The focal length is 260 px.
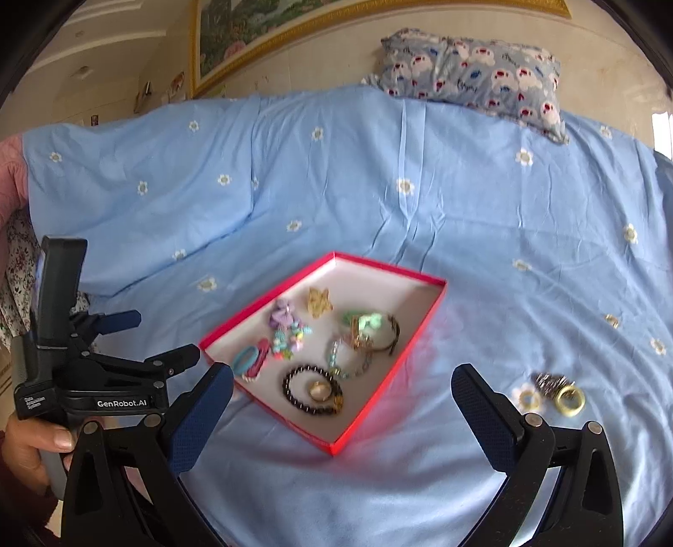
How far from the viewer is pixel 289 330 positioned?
1.089 feet

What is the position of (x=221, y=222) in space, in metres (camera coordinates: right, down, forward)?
(-0.373, -0.169, 0.781)

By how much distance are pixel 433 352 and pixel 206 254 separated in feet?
2.100

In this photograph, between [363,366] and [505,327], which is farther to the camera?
[505,327]

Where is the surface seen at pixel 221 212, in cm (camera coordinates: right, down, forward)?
(-38.1, -20.6, 78.5)

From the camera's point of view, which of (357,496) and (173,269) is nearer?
(357,496)

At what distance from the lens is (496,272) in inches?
15.78

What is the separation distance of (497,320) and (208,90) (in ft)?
6.326

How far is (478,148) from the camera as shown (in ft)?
1.701

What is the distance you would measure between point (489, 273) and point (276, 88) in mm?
1199

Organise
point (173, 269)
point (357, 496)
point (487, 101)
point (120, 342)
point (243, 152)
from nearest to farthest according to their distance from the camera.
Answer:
1. point (357, 496)
2. point (120, 342)
3. point (487, 101)
4. point (173, 269)
5. point (243, 152)

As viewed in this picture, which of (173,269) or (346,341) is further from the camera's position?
(173,269)

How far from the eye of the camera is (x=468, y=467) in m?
0.138

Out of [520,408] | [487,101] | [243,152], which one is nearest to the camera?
[520,408]

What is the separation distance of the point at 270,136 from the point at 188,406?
3.113 ft

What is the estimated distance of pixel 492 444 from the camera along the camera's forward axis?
0.060 meters

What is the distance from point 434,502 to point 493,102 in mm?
763

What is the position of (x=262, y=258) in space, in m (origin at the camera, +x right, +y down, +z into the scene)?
(-0.172, -0.037, 0.591)

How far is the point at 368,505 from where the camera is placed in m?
0.125

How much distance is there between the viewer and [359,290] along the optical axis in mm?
406

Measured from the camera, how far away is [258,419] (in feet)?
0.709

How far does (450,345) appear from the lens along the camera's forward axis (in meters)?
0.283

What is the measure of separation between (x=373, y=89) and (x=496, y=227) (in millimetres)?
530
